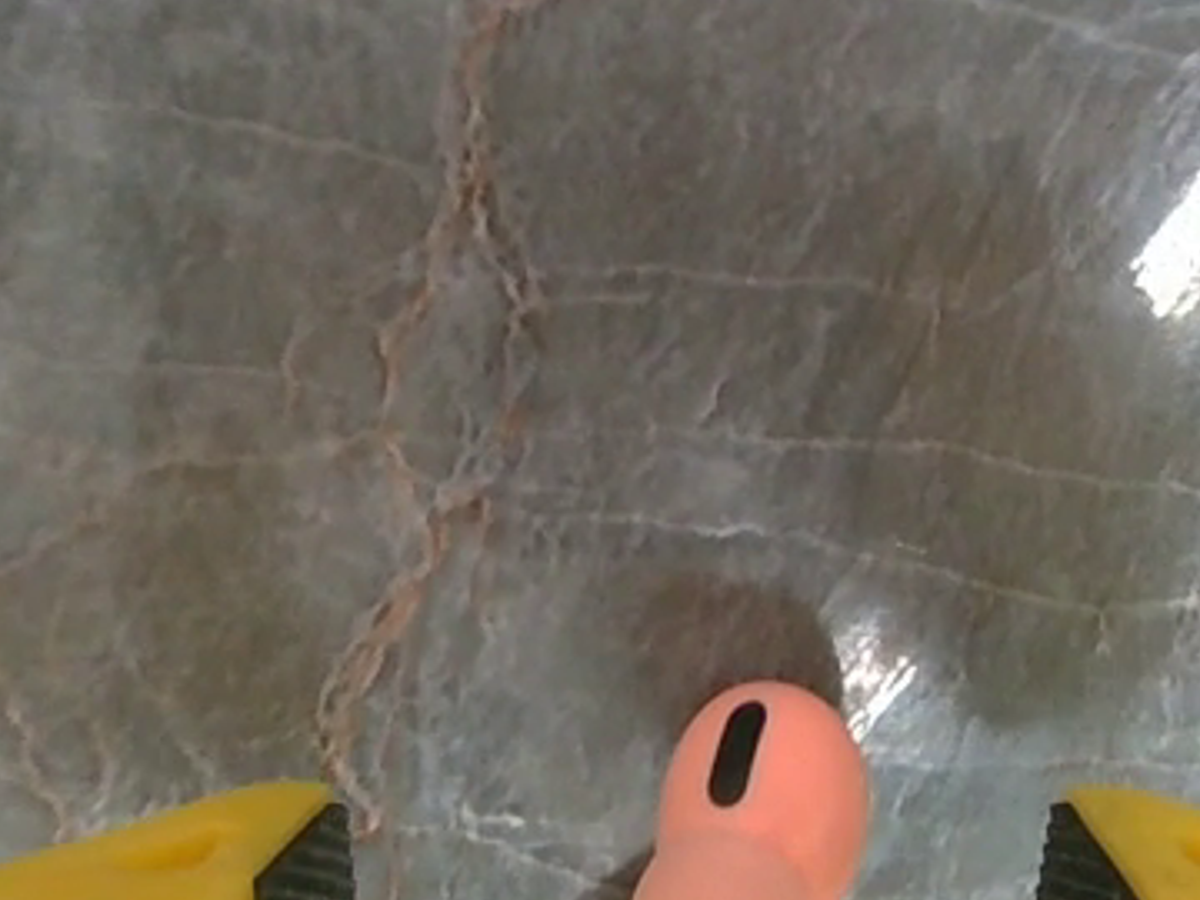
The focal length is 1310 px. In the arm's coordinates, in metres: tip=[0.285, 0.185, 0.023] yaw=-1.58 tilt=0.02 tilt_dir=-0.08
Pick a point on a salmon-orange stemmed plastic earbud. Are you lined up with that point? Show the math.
Salmon-orange stemmed plastic earbud: at (741, 845)
Going straight down, the gripper lands at: (698, 842)
Error right in the image ≈ 0.003 m
Error up in the image ≈ 0.001 m
Image right, in the arm's axes = (cos(yaw), sin(yaw)) = (cos(-1.58), sin(-1.58)) = (-0.009, -1.000)
Image up, in the arm's axes = (-sin(yaw), cos(yaw)) = (1.000, -0.009)
Move = error right × image right + error up × image up = 0.003 × (-0.009, -1.000) + 0.001 × (1.000, -0.009) = (0.001, -0.003) m
Goal = tip + move = (0.285, 0.185) + (0.001, -0.003) = (0.286, 0.182) m
Distance to move = √(0.001² + (-0.003)²) = 0.003 m
Lined up (within 0.02 m)? 0.003 < 0.02, so yes
